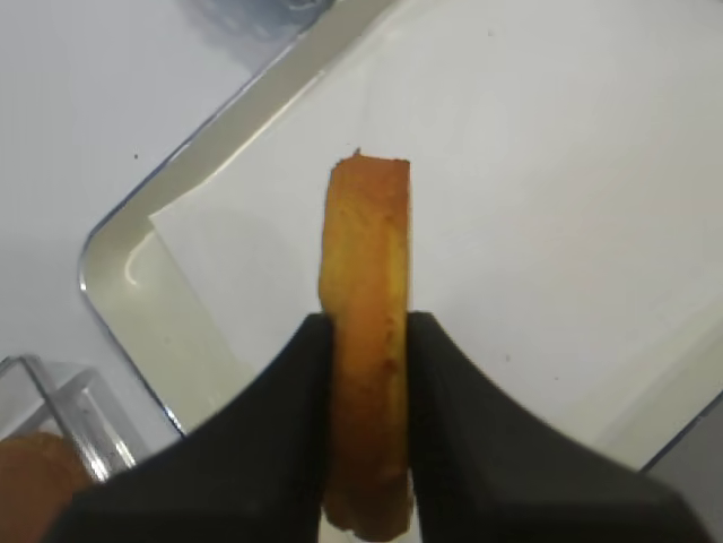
<question>Is the gap between the camera and the tray @ (114, 266) smaller than 10 cm? Return JSON.</question>
<answer>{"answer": false}</answer>
<question>If you stretched a string from the tray @ (114, 266) straight to the point at (2, 482), how long would it be? (Unit: cm) Return JSON.</question>
<answer>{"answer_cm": 11.3}</answer>
<question>In this image, which is closer: the point at (2, 482) or the point at (114, 162)? Return JSON.</question>
<answer>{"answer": "point at (2, 482)"}</answer>
<question>Along the viewing direction, how far away is the point at (673, 364)? (Unit: cm) Return JSON.</question>
<answer>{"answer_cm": 24.2}</answer>
<question>Guess how far the point at (146, 40) is from the lens. (Unit: cm) Return JSON.</question>
<answer>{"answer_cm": 32.9}</answer>
<question>Estimate, in the real 3D scene, the distance from the point at (114, 162) to the point at (420, 346). (Unit: cm) Return JSON.</question>
<answer>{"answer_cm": 27.3}</answer>
<question>Note to self: check how much farther the point at (634, 449) is from the camera than the point at (420, 346). (Unit: cm) Return JSON.</question>
<answer>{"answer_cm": 14.0}</answer>
